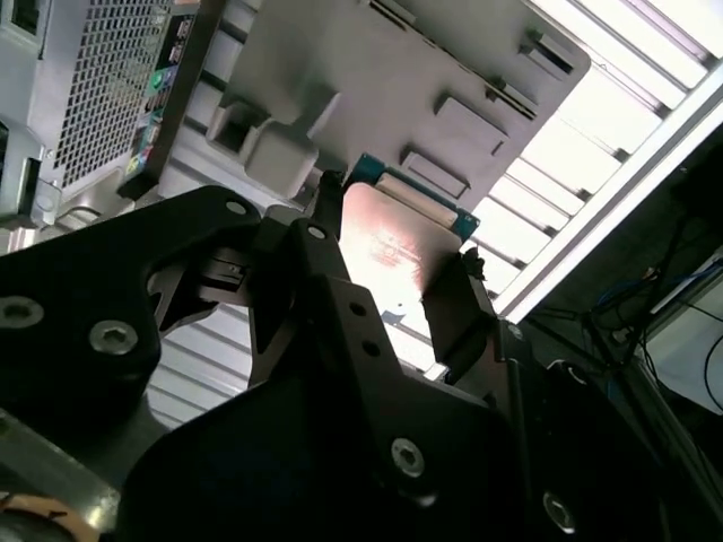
Looking through the camera, the point at (59, 32) is about 182 millimeters away.
The actual distance between the cpu located at (395, 254) and the point at (407, 35) is close to 230 millimeters.
Checking the point at (407, 35) against the cpu located at (395, 254), the one with less depth is the cpu located at (395, 254).
Seen from the camera, the point at (416, 473) lies at a depth of 61 millimeters.
The camera is separated from the point at (607, 201) by 370 millimeters.
Looking at the point at (450, 446) and the point at (207, 167), what sits nearer the lens is the point at (450, 446).
The depth of the point at (394, 97) is 334 millimeters.
